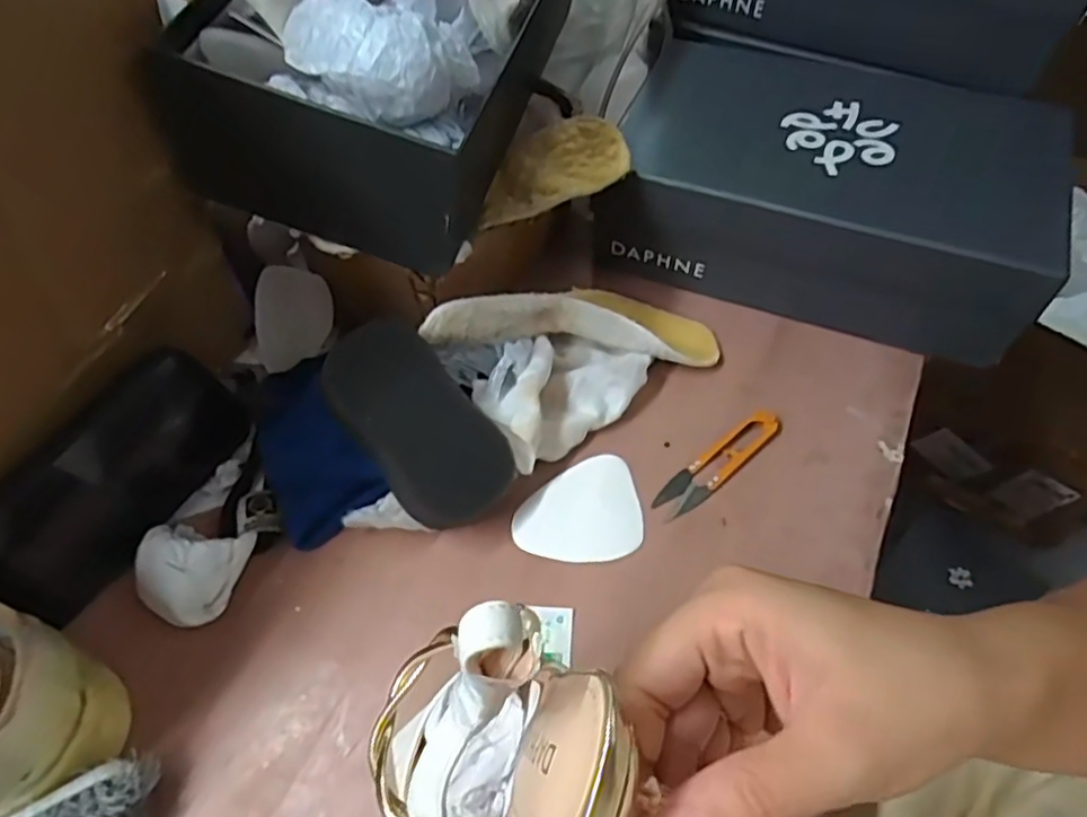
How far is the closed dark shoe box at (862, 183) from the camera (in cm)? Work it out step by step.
Opposite edges: (594, 198), (1058, 290)
Physical span ≈ 35.8 cm
Span in the image = sqrt((1058 - 594)^2 + (290 - 198)^2) = 473 px
Focal length ≈ 700 px
Depth = focal length * physical span / span in the image = 700 * 35.8 / 473 = 53.0 cm
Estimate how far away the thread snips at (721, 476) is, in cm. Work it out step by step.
Opposite edges: (654, 509), (773, 413)
Physical span ≈ 9.8 cm
Span in the image = sqrt((773 - 654)^2 + (509 - 413)^2) = 153 px
Depth = focal length * physical span / span in the image = 700 * 9.8 / 153 = 44.8 cm
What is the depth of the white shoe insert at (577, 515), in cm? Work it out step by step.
Opposite edges: (510, 523), (644, 524)
Physical span ≈ 8.2 cm
Span in the image = sqrt((644 - 510)^2 + (524 - 523)^2) = 134 px
Depth = focal length * physical span / span in the image = 700 * 8.2 / 134 = 42.8 cm
